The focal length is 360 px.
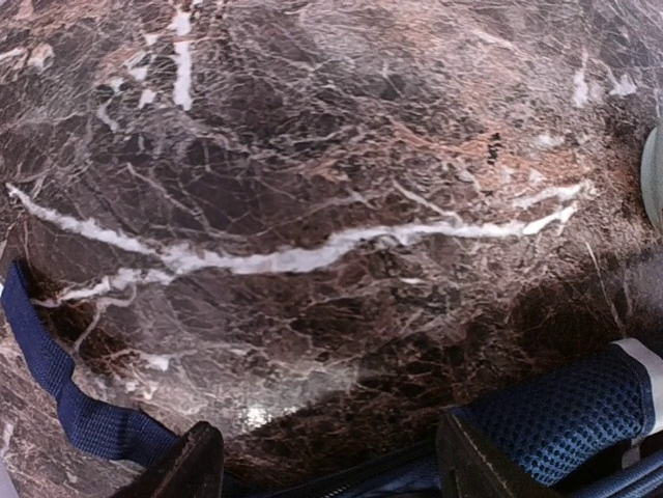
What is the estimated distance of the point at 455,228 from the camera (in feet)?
0.364

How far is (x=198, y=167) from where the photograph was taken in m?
0.108

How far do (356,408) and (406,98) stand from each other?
0.108 m

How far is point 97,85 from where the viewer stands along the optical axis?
104 millimetres

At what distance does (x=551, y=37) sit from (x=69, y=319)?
219 mm

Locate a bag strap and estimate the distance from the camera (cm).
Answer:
(52, 384), 10.4 cm

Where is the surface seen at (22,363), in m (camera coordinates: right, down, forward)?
(-0.140, 0.053, 0.119)

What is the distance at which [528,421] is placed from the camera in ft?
0.307

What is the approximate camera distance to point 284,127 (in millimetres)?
107

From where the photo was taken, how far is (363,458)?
0.123 m

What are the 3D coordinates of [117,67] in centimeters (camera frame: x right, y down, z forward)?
(-7.5, -6.6, 10.3)

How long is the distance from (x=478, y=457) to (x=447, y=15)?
5.26 inches

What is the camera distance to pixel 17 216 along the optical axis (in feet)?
0.360

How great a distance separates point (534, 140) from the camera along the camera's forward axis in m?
0.107

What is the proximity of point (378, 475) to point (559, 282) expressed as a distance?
9.6 centimetres
